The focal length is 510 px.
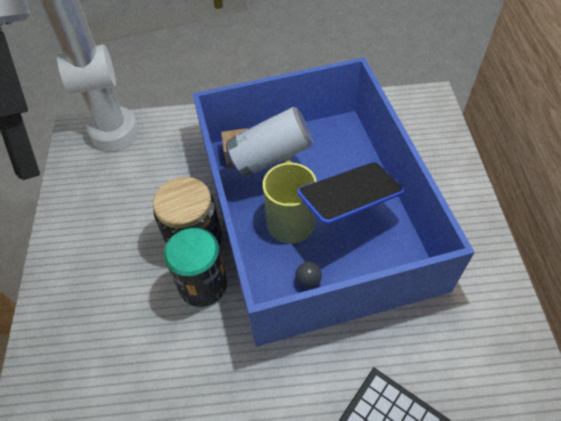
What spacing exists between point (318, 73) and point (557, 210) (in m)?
0.44

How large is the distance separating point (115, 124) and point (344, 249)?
0.46m

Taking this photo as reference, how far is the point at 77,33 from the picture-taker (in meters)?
0.76

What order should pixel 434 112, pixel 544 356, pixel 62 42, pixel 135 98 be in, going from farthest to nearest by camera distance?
pixel 135 98
pixel 434 112
pixel 62 42
pixel 544 356

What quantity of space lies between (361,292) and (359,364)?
0.366ft

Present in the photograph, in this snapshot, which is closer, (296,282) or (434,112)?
(296,282)

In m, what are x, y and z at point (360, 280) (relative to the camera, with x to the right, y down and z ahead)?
(0.101, 0.087, 0.642)

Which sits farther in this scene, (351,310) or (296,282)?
(296,282)

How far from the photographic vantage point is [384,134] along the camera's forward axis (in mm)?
850

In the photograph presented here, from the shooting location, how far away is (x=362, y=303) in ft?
2.28

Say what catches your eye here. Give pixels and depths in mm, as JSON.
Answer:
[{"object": "phone", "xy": [350, 192], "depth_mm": 731}, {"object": "can", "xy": [269, 142], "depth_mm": 758}, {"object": "mug", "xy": [284, 190], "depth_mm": 820}, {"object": "jar", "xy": [185, 208], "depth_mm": 722}]

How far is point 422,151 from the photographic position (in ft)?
2.99

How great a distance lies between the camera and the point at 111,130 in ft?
3.00

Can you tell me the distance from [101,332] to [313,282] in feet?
1.03

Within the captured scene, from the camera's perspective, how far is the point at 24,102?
0.42 metres

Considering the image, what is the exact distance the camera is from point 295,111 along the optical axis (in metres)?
0.76

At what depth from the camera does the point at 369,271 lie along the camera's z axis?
2.556ft

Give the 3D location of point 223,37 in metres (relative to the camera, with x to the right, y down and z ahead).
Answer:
(-0.281, -0.846, 2.501)
